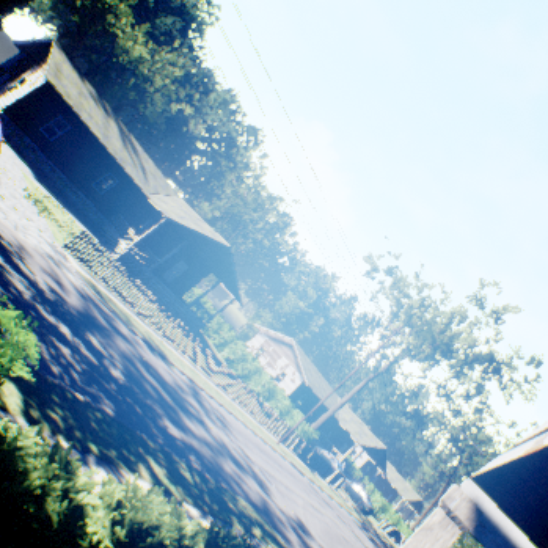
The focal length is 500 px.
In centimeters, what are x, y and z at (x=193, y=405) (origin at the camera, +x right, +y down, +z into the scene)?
(-319, 553, 2208)

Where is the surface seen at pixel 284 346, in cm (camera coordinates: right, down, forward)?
(170, 874, 6178)

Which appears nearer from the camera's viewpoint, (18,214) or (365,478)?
(18,214)

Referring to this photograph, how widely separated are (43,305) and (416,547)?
1364 cm

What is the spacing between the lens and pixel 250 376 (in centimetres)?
4626

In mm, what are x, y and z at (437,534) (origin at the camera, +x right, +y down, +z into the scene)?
(1291, 2041, 3849)

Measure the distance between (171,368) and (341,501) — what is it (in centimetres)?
2556

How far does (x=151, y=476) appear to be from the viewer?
39.4ft

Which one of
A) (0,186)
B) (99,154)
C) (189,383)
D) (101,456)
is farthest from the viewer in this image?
(99,154)

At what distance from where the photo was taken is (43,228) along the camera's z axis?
23448 millimetres

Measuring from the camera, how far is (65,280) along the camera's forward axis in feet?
64.1

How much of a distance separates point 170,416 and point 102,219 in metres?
26.3

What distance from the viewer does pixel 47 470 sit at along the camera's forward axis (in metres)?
7.39

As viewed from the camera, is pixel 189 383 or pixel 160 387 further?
pixel 189 383

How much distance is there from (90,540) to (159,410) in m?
8.79

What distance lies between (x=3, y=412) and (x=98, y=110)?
33.9 meters

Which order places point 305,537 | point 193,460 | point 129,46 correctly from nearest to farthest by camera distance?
point 193,460 → point 305,537 → point 129,46

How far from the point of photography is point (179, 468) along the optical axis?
14.0 metres

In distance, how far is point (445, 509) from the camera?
3894 mm

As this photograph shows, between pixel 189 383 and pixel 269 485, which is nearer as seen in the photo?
pixel 269 485

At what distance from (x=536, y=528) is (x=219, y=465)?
1611 cm

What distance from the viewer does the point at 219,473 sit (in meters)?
17.4

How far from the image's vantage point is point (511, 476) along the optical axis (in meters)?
2.69
